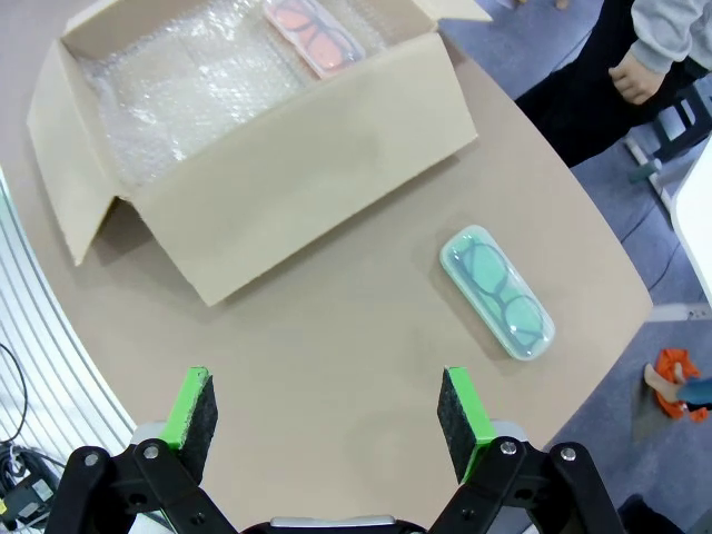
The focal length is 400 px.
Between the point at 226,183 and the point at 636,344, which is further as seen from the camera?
the point at 636,344

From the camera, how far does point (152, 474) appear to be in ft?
0.258

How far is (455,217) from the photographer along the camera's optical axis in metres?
0.440

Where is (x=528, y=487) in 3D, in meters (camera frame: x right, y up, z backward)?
(0.044, -0.055, -0.087)

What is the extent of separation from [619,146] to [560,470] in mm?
1944

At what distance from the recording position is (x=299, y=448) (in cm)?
39.4

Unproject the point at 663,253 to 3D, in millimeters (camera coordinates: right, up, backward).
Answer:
(1414, 103, -1473)

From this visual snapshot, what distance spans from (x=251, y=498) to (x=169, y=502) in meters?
0.373

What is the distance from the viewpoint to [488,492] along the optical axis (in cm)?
7.8

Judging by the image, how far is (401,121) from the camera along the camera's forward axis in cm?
38.1

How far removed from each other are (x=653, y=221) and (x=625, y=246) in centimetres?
24.9

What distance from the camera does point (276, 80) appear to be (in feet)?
1.396

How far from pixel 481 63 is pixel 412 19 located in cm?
133.9

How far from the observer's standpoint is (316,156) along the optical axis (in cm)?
35.9

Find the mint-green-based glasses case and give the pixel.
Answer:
(497,290)

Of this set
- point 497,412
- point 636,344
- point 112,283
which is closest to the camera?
point 112,283

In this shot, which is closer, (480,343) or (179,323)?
(179,323)

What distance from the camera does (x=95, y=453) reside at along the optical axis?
0.080 metres
